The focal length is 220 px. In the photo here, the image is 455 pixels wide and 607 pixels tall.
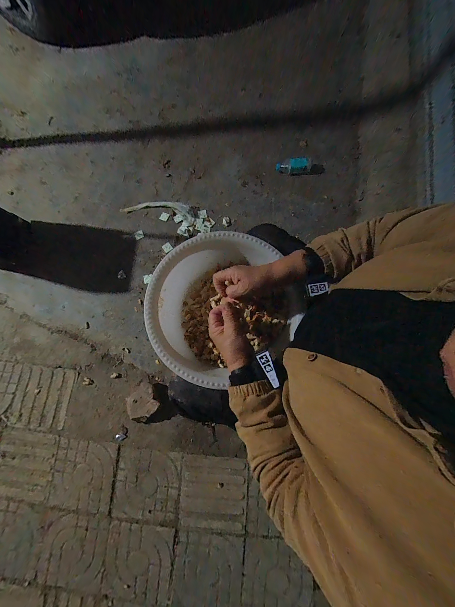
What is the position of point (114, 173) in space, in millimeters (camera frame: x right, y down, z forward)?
(-559, -641, 1087)

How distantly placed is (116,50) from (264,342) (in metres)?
1.55

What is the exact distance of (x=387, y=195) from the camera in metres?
1.01

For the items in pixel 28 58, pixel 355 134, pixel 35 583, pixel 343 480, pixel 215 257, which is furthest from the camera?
pixel 28 58

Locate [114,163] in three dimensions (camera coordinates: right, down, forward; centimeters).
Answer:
(-55.2, -68.4, 107.9)

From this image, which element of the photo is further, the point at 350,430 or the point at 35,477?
the point at 35,477

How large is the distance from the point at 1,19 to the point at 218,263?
6.747 ft

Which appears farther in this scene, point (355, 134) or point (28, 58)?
point (28, 58)

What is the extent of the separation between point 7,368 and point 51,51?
163.7 cm

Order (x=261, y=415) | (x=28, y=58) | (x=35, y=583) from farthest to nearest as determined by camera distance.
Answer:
1. (x=28, y=58)
2. (x=35, y=583)
3. (x=261, y=415)

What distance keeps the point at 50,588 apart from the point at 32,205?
1.55 m

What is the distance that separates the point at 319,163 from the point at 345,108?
246 millimetres

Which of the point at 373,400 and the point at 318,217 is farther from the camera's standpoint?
the point at 318,217

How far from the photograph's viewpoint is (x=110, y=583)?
2.471 ft

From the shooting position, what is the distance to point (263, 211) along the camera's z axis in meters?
1.05

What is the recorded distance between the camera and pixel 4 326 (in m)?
0.94

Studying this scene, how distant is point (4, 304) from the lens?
3.202 feet

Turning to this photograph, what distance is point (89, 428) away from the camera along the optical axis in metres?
0.83

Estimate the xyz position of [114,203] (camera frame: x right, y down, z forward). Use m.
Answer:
(-0.539, -0.476, 1.051)

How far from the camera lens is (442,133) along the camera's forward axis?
0.76 meters

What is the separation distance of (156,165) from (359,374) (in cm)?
122.8

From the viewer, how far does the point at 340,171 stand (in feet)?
3.53

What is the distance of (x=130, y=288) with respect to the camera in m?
0.96
